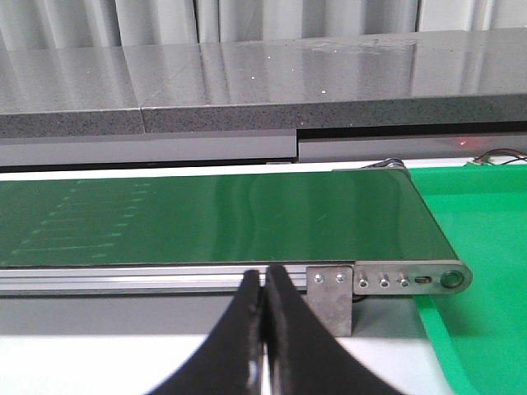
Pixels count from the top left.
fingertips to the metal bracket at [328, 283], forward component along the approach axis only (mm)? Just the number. 158
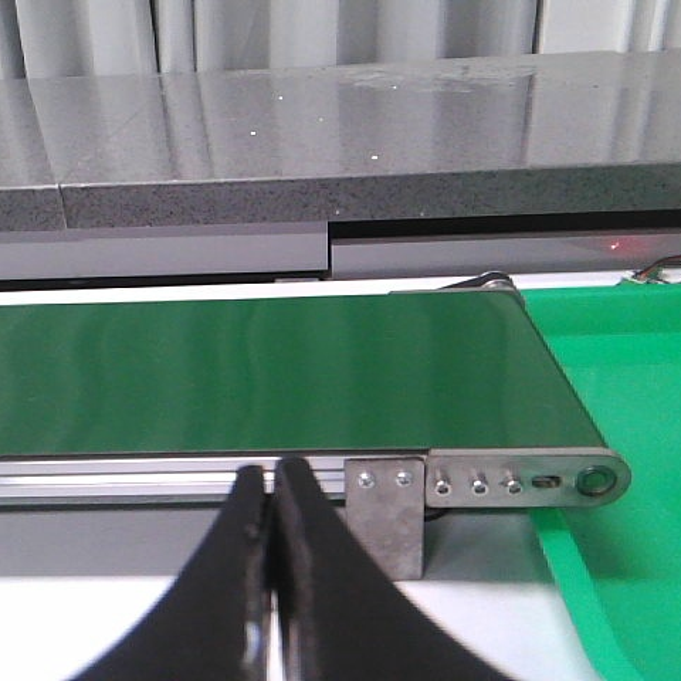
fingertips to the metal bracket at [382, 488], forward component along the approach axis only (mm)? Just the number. 158
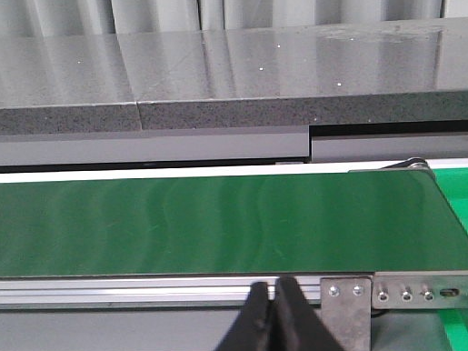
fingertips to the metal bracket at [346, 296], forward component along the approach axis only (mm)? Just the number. 157
